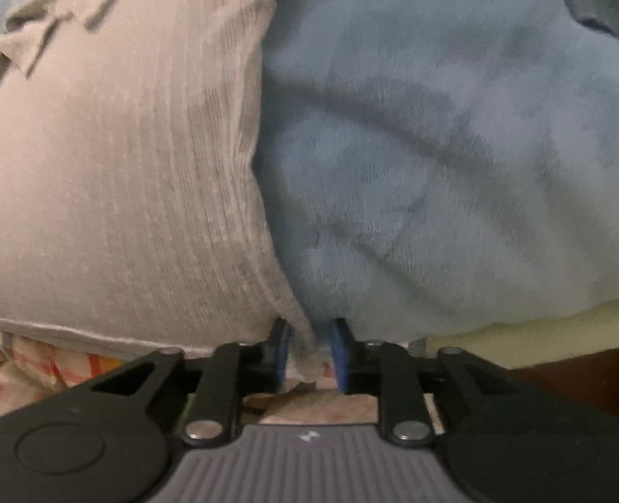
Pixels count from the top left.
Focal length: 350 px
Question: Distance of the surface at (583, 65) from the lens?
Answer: 10.6 centimetres

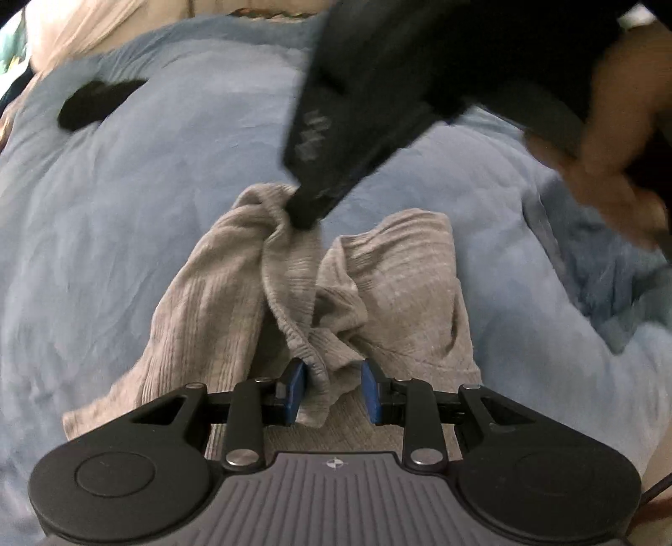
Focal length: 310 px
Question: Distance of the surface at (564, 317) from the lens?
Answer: 21.8 centimetres

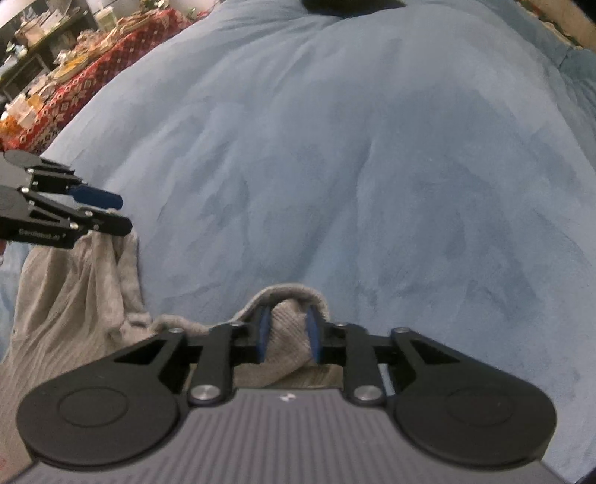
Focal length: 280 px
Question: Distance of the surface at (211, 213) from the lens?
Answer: 23.0 centimetres

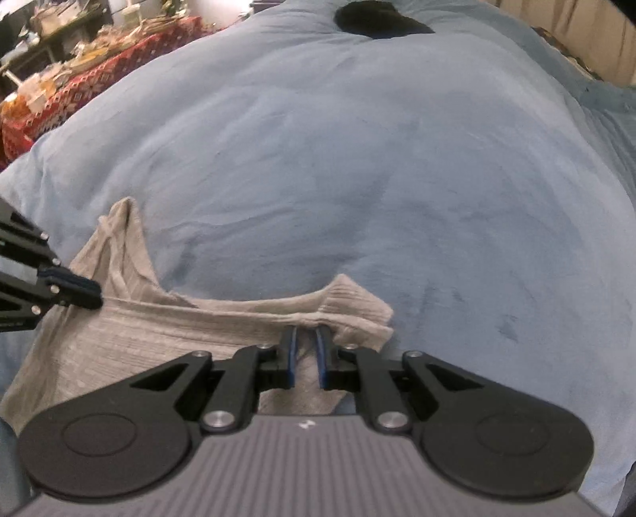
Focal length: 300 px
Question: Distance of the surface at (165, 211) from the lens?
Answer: 23.2 centimetres

